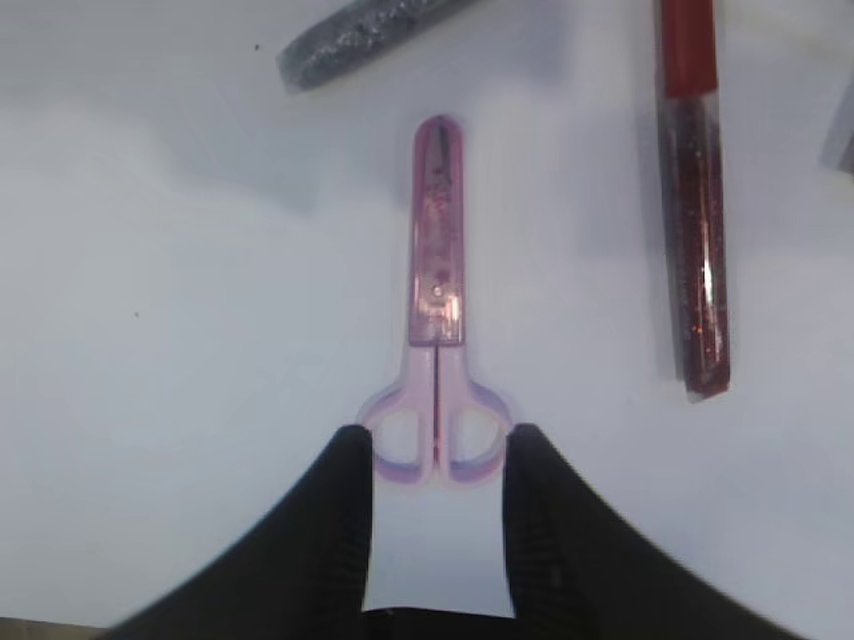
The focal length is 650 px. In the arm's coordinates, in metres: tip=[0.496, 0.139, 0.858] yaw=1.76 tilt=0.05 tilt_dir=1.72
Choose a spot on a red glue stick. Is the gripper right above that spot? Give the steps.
Red glue stick: at (697, 200)
Spot straight below the gripper: (421, 292)
Offset right in the image ≈ 0.080 m
Offset up in the image ≈ 0.030 m
Image right, in the arm's axes = (cos(yaw), sin(yaw)) = (cos(1.76), sin(1.76)) = (-0.188, 0.982)
Image up, in the arm's axes = (-sin(yaw), cos(yaw)) = (-0.982, -0.188)
Move = offset right × image right + offset up × image up = 0.080 × (-0.188, 0.982) + 0.030 × (-0.982, -0.188) = (-0.044, 0.073) m
New position = tip + move = (0.496, 0.139) + (-0.044, 0.073) = (0.452, 0.212) m
Length of the move = √((-0.044)² + 0.073²) = 0.085 m
Lined up (within 0.02 m)? 0.085 ≥ 0.02, so no
